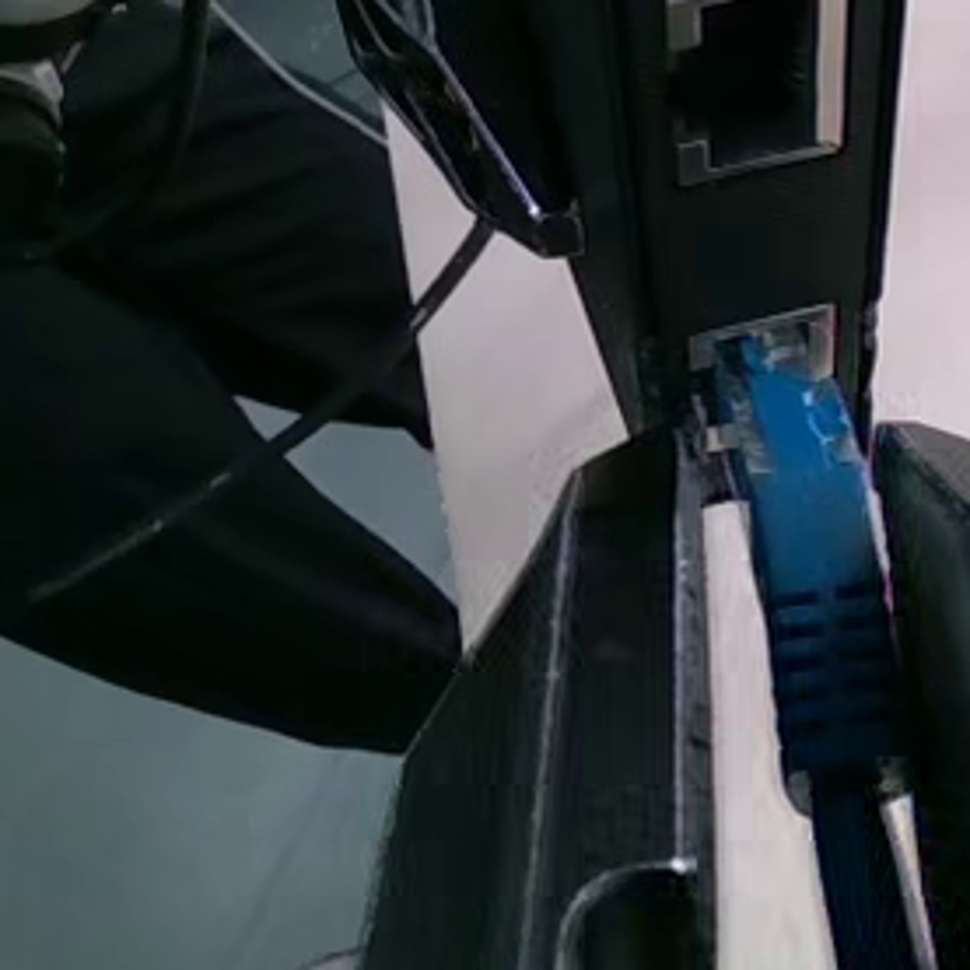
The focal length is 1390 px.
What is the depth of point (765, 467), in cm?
9.0
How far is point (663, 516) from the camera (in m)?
0.083
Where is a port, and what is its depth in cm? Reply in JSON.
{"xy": [754, 50], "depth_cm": 9.0}
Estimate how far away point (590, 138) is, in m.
0.100
